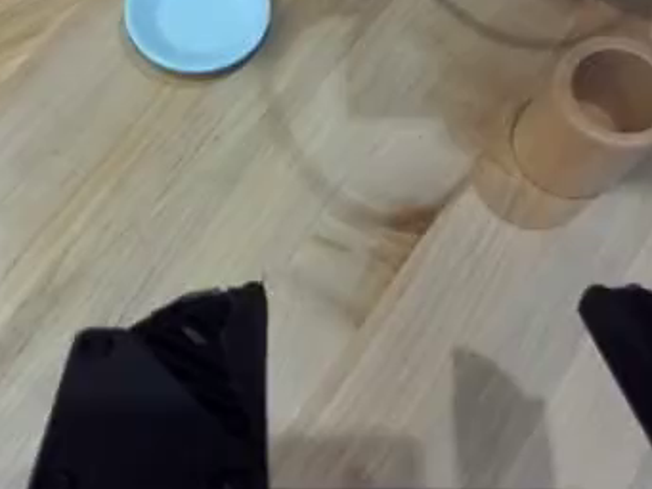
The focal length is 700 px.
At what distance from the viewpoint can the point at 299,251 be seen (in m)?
0.346

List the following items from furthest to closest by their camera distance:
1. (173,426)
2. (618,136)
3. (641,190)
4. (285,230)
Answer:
(641,190) > (285,230) > (618,136) > (173,426)

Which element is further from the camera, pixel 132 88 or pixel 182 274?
pixel 132 88

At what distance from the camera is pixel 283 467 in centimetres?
31.2

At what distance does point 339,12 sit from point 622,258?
199 mm

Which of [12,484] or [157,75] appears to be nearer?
[12,484]

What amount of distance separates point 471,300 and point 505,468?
7.9 centimetres

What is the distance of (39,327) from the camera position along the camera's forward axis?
0.321 metres

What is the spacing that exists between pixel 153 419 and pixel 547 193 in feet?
0.970

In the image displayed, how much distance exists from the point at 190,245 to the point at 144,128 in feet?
0.228

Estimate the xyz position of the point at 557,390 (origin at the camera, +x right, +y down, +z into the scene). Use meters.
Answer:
(0.108, 0.069, 0.337)

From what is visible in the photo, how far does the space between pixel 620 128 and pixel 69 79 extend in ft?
0.944

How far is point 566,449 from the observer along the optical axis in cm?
32.8

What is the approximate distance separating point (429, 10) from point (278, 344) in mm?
209

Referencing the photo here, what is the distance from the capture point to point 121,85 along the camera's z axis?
0.366 meters

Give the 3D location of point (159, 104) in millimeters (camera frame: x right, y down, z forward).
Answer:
(-89, -75, 365)

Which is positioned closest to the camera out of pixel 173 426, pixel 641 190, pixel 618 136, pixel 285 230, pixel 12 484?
pixel 173 426

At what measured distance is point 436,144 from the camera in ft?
1.223

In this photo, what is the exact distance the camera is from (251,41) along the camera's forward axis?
0.372 m

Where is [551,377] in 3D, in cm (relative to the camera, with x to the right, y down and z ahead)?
(10.6, 6.3, 33.9)

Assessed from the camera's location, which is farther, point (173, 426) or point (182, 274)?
point (182, 274)

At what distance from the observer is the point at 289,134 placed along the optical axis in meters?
0.367

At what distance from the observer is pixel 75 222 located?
0.339 metres
